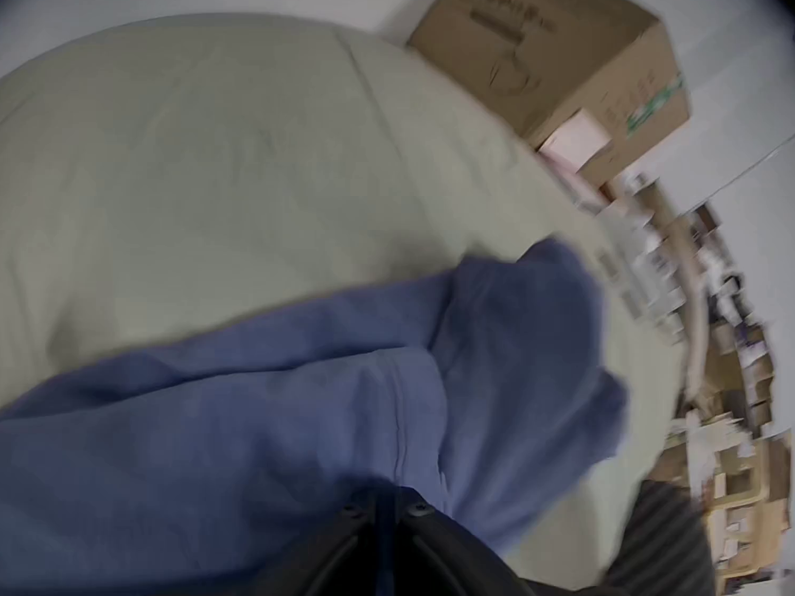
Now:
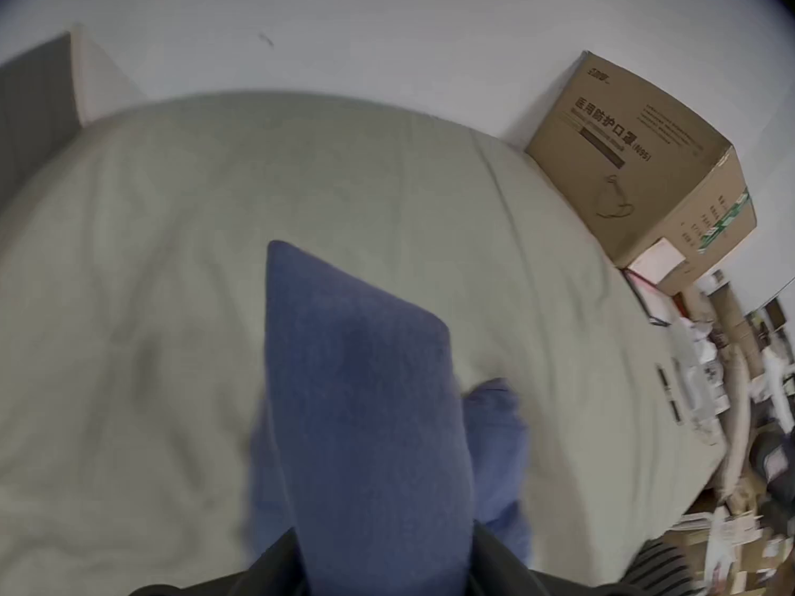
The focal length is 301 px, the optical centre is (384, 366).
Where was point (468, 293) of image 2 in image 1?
[276, 155]
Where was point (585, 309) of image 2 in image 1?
[487, 178]
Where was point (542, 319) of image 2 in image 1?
[415, 182]
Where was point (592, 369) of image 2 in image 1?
[508, 248]
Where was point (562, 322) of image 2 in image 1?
[450, 187]
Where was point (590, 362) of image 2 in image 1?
[502, 238]
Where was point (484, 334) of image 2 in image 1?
[298, 202]
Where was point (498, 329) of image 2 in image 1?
[328, 194]
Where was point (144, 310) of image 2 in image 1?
out of view
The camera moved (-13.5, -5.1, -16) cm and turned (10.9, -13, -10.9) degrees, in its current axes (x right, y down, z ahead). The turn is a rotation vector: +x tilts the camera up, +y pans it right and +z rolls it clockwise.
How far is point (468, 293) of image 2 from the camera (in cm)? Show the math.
In image 1: (276, 155)
Lens distortion: too large to triangulate
Depth by eye ~ 43.2 cm
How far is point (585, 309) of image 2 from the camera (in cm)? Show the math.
In image 1: (487, 178)
Lens distortion: too large to triangulate
Depth by eye ~ 53.4 cm
